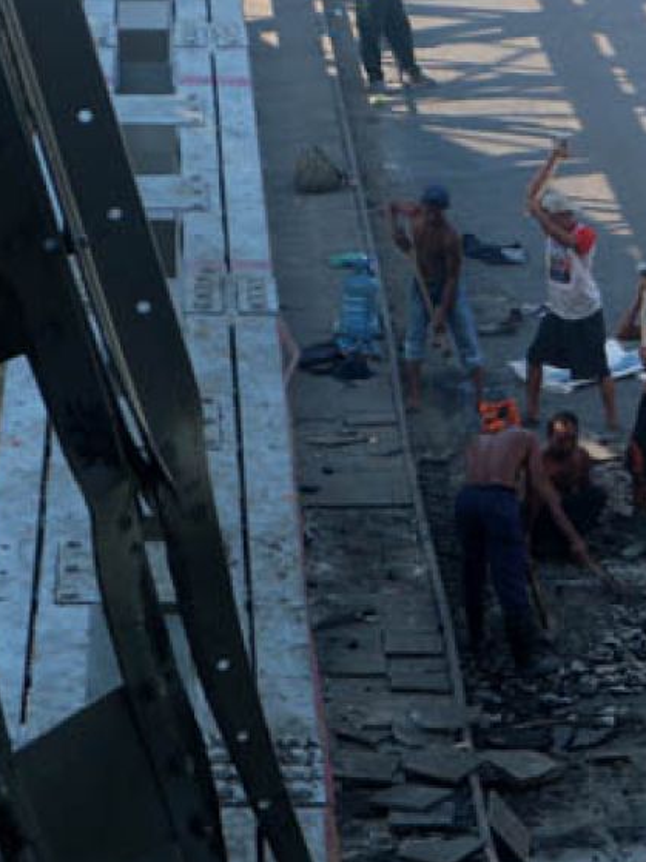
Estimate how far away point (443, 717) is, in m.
12.898
